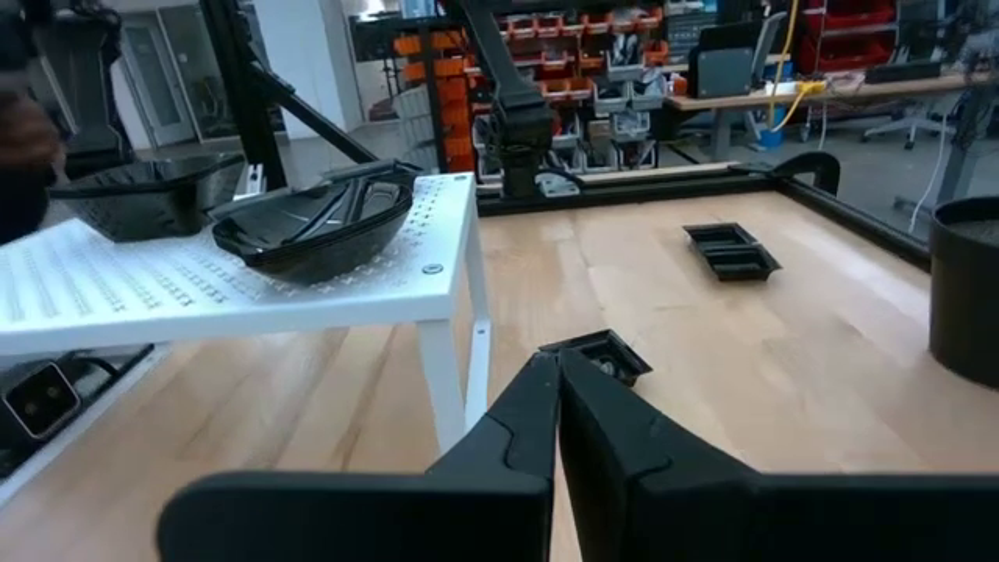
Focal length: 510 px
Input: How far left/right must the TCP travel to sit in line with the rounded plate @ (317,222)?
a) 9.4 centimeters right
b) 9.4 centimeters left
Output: b
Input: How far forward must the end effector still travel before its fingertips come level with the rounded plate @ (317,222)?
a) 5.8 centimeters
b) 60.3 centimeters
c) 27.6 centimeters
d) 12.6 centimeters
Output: d
